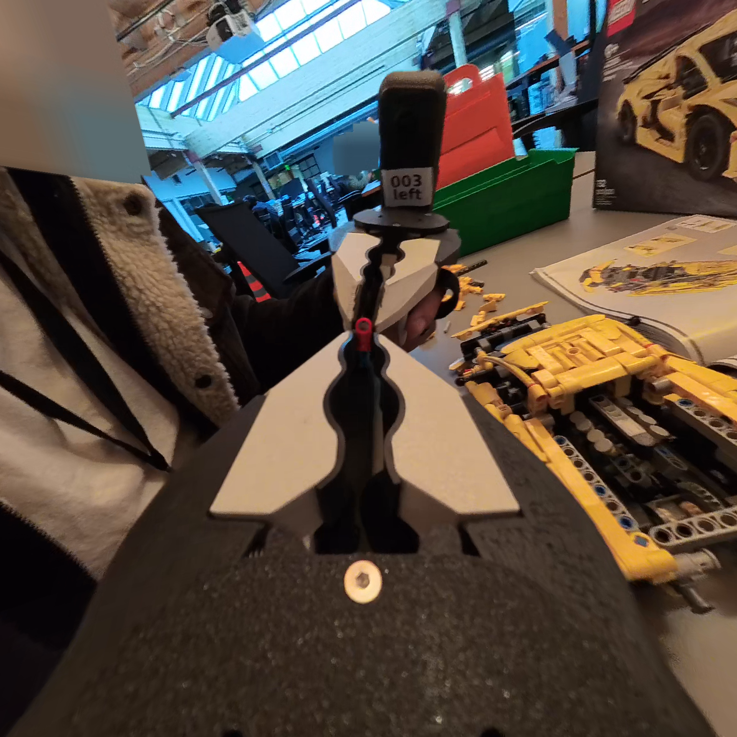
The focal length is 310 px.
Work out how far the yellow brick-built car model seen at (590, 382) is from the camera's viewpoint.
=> Depth: 16.9 centimeters.
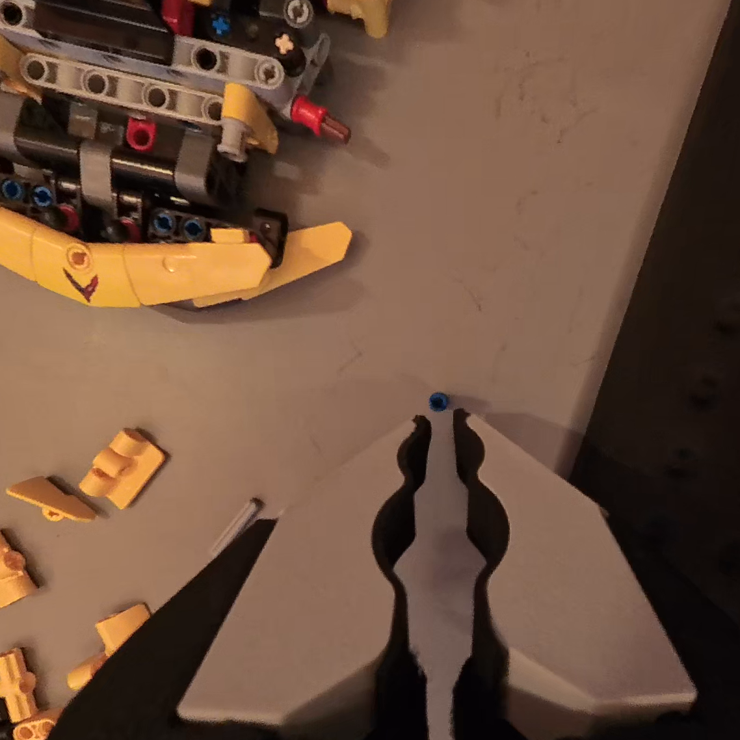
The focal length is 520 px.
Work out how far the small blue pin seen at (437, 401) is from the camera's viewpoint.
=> Depth: 15.9 centimeters.
